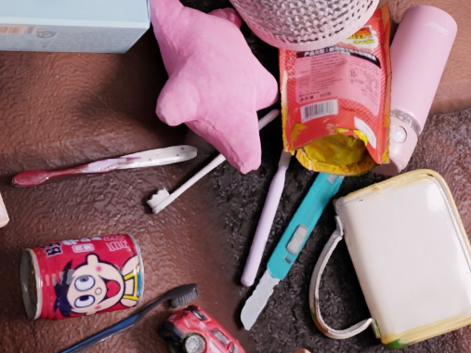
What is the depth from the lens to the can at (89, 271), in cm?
74.0
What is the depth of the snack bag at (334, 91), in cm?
89.7
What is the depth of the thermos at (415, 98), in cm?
94.9
